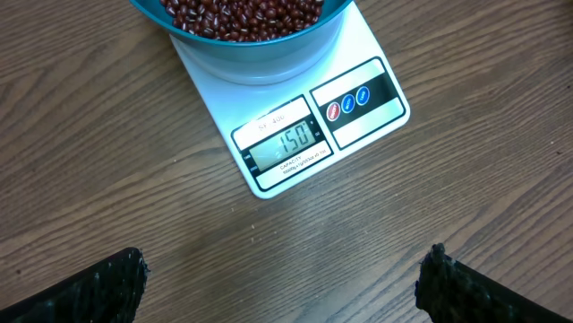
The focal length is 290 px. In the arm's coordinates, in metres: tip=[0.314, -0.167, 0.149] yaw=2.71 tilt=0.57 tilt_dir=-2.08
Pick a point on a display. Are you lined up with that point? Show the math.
Display: pixel (293, 139)
Where the gripper would land: (276, 223)
Gap right in the image ≈ 0.012 m
Gap up in the image ≈ 0.068 m
Image right, in the arm's axes = (cos(yaw), sin(yaw)) = (cos(2.71), sin(2.71)) = (-0.908, 0.418)
Image up, in the arm's axes = (-sin(yaw), cos(yaw)) = (-0.418, -0.908)
Move = gap right × image right + gap up × image up = 0.012 × (-0.908, 0.418) + 0.068 × (-0.418, -0.908) = (-0.039, -0.057) m
New position = tip + move = (0.314, -0.167) + (-0.039, -0.057) = (0.275, -0.224) m
Length of the move = √((-0.039)² + (-0.057)²) = 0.069 m
Lined up (within 0.02 m)? 0.069 ≥ 0.02, so no
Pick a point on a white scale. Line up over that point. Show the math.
White scale: pixel (299, 121)
Where the gripper would land: (276, 223)
Gap right in the image ≈ 0.017 m
Gap up in the image ≈ 0.084 m
Image right, in the arm's axes = (cos(yaw), sin(yaw)) = (cos(2.71), sin(2.71)) = (-0.908, 0.418)
Image up, in the arm's axes = (-sin(yaw), cos(yaw)) = (-0.418, -0.908)
Move = gap right × image right + gap up × image up = 0.017 × (-0.908, 0.418) + 0.084 × (-0.418, -0.908) = (-0.051, -0.069) m
New position = tip + move = (0.314, -0.167) + (-0.051, -0.069) = (0.263, -0.236) m
Length of the move = √((-0.051)² + (-0.069)²) = 0.086 m
Lined up to begin with (within 0.02 m)? 0.086 ≥ 0.02, so no
